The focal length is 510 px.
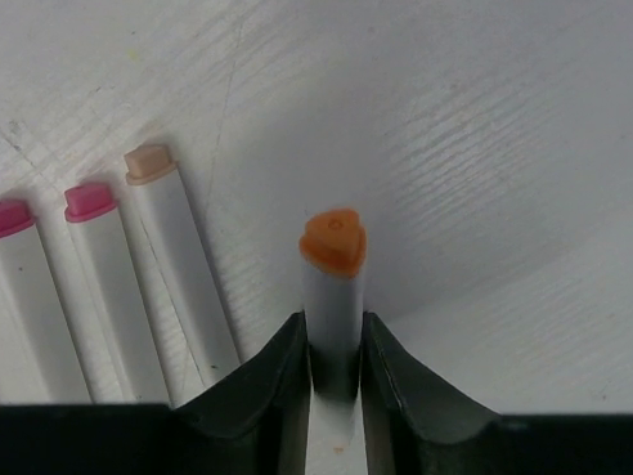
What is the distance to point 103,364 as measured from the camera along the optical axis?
16.4cm

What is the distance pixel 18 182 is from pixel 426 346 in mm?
127

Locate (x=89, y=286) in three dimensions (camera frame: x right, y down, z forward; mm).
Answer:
(-63, 14, 143)

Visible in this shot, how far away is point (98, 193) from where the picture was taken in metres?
0.13

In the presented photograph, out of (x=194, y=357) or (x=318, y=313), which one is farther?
(x=194, y=357)

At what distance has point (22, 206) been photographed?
5.46 inches

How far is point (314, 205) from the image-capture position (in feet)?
0.46

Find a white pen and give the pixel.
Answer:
(332, 288)

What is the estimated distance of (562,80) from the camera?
12.5 centimetres

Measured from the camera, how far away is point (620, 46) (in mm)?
121

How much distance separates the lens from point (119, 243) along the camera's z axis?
141mm

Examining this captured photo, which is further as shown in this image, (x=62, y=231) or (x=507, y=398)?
(x=507, y=398)

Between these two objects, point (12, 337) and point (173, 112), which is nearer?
point (173, 112)

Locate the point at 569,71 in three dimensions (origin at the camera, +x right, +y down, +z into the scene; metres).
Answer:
(0.064, -0.042, 0.124)

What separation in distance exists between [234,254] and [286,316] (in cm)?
2.5

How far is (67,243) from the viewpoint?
14.6 centimetres

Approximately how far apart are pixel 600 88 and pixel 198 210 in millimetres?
111

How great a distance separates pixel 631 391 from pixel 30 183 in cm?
19.7
